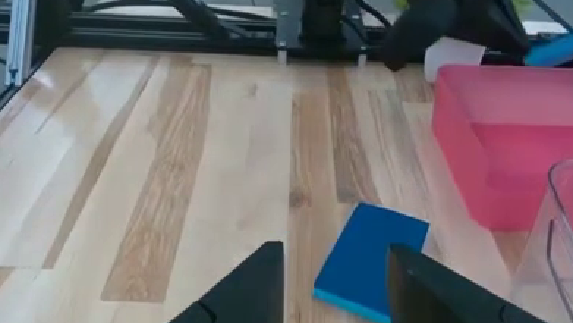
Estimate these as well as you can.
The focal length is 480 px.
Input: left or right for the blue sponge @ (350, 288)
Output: right
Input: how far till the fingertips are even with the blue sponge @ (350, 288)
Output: ~20.1 centimeters
